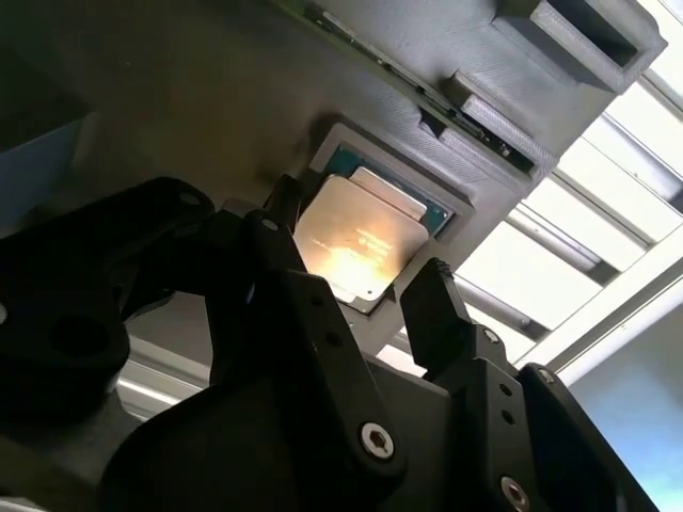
**Question:** What's the camera's distance to point column 162, row 358, in metres?
**Answer:** About 0.204 metres

**Question:** Compared with point column 109, row 158, is point column 618, row 248 farther from the camera? Write 1 for yes and 0 for no.
**Answer:** 1

**Question:** Estimate the distance between the camera and point column 394, row 241. In metres, please.
**Answer:** About 0.149 metres

